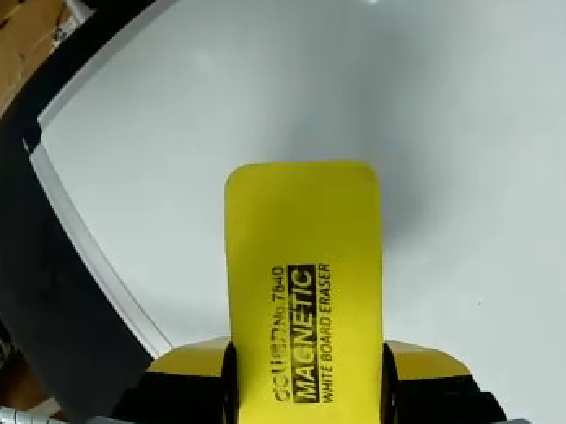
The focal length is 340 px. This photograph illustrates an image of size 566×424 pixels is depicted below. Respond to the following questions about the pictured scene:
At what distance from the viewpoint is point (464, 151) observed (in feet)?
0.612

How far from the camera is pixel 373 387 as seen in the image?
8.6 cm

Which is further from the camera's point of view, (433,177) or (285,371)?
(433,177)

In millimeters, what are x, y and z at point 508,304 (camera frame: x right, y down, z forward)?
(142, 61, 179)

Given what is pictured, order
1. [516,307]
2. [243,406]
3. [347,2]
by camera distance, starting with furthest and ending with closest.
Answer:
[347,2]
[516,307]
[243,406]

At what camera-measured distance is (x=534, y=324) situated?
0.576 feet

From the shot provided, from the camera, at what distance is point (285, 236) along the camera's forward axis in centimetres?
9.4

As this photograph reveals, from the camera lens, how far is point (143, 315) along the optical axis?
0.661 ft

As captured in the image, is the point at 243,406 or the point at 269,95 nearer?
the point at 243,406

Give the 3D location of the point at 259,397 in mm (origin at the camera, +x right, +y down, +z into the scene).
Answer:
(-7, 53, 88)

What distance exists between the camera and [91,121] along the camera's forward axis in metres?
0.212

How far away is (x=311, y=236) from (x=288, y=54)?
0.151m

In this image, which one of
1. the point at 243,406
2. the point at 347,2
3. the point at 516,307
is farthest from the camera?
the point at 347,2

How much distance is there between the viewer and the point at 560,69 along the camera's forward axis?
0.180 m

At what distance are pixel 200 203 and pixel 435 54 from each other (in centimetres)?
17.7

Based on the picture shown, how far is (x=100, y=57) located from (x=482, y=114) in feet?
0.902

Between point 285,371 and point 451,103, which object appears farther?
point 451,103

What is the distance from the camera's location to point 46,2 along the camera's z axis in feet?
3.516

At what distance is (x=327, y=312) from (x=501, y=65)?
0.692 ft

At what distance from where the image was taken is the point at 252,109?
201 mm

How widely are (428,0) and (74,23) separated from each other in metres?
1.380

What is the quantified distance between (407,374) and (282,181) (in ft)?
0.207

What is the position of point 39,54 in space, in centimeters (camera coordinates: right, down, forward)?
(-103.8, -63.6, 105.7)
